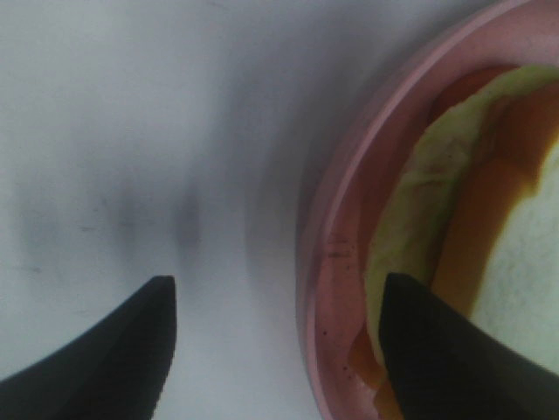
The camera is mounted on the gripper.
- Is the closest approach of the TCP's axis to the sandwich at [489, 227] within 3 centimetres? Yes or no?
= no
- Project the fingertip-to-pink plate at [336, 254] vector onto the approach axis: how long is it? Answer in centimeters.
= 4.4
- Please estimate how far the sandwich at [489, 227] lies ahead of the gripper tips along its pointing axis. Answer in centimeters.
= 1.3
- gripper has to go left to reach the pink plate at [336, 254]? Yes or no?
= no
